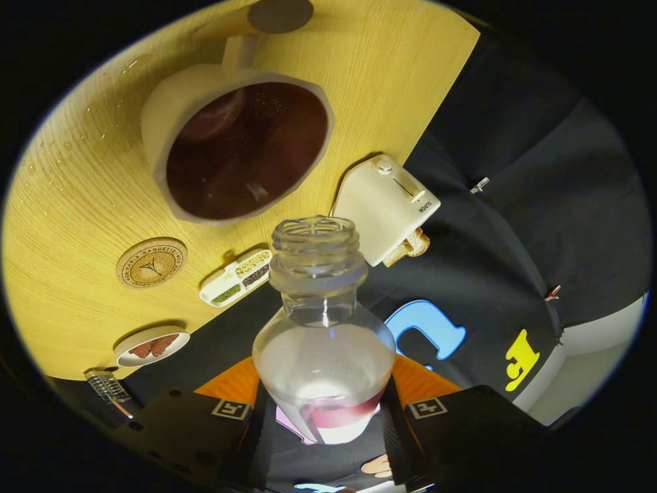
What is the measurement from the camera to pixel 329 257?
0.254 feet

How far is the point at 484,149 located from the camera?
0.761m

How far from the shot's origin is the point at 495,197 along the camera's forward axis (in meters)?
0.902

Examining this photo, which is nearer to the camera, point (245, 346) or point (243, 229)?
point (243, 229)

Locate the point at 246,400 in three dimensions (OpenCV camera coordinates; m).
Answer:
(-0.036, 0.076, 0.070)

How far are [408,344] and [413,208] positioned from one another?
526 mm

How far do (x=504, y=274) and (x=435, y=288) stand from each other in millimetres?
406

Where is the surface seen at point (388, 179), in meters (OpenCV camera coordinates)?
(0.100, -0.129, 0.353)

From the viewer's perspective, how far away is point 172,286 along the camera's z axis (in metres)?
0.254

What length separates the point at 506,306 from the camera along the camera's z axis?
698 millimetres

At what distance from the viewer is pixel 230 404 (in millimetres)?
62

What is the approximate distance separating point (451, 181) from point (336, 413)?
3.581ft

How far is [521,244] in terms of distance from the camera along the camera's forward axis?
0.830 metres

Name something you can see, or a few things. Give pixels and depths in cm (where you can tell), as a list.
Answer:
- small dish (152, 346): 28.0 cm
- white toaster (385, 205): 34.9 cm
- round cork coaster (151, 262): 19.2 cm
- clear plastic bottle (323, 342)
- wooden table (85, 205)
- white cup (240, 147)

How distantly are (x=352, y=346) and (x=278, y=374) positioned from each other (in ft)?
0.110

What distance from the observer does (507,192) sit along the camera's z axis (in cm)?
84.1

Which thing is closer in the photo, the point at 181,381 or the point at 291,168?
the point at 291,168

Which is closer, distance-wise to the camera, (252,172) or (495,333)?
(252,172)
